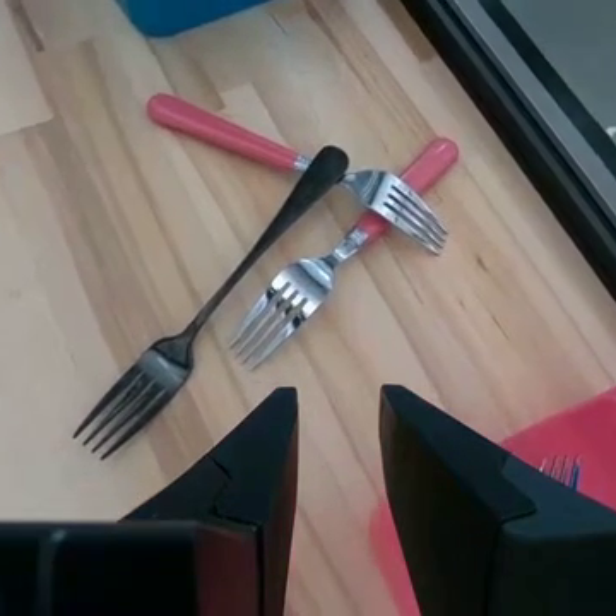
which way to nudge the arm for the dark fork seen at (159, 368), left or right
Should be left.
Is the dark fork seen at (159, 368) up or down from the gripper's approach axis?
Shift down.
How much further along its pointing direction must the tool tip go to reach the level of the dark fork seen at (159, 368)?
About 6.0in along the axis.
